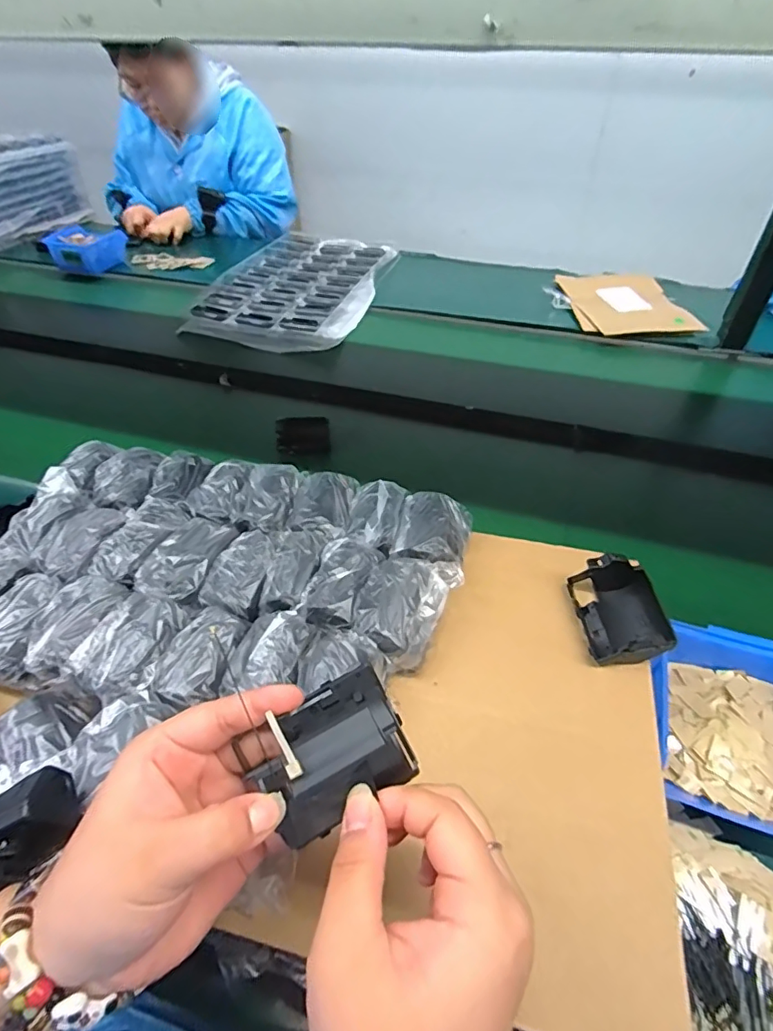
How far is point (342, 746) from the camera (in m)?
0.21
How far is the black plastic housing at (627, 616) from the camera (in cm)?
37.2
